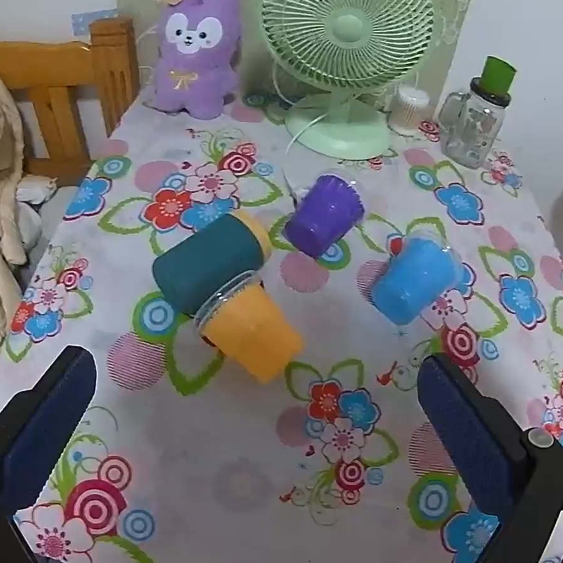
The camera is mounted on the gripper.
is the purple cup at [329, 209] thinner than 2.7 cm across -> Nope.
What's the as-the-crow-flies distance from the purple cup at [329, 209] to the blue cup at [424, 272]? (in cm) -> 11.8 cm.
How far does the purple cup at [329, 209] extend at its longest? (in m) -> 0.090 m.
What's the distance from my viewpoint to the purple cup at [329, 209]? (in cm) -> 40.3 cm.
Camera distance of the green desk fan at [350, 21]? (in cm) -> 36.8 cm.
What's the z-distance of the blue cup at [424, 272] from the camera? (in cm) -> 35.3 cm.
